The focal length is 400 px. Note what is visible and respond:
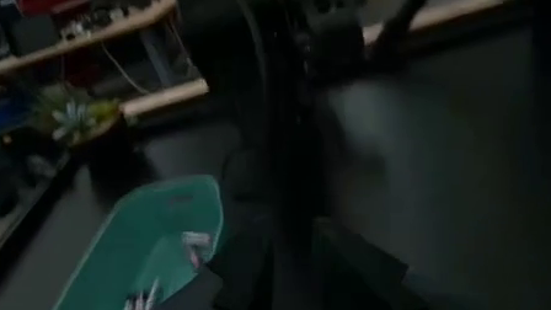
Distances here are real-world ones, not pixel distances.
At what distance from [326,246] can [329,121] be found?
42.0 centimetres

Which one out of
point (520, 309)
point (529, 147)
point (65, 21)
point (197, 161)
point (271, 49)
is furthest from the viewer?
point (65, 21)

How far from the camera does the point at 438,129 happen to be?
0.418 m

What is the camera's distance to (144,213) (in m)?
0.372

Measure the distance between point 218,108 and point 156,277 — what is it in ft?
1.133

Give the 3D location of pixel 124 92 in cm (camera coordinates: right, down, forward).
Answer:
(-121.4, -49.9, 314.7)

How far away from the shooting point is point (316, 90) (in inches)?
23.02

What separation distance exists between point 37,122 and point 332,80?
428 mm

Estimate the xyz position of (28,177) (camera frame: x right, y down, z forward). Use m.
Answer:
(-1.520, 0.139, 2.359)

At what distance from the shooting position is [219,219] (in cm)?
36.6

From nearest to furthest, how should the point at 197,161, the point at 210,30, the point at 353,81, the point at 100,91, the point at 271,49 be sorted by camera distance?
the point at 210,30
the point at 271,49
the point at 197,161
the point at 353,81
the point at 100,91

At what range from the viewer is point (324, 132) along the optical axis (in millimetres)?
481

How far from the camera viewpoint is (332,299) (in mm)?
88

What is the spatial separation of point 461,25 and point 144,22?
2237 millimetres

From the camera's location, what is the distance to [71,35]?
260.3cm

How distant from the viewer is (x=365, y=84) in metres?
0.553

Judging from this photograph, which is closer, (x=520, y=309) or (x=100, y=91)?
(x=520, y=309)

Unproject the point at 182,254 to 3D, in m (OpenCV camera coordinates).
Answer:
(-0.086, 0.091, 0.359)

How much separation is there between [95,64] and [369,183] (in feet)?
10.602

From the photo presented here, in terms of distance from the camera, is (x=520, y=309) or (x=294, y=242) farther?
(x=294, y=242)

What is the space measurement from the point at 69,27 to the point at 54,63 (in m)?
0.654

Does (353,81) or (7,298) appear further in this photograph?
(353,81)

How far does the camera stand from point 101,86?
321.0 centimetres
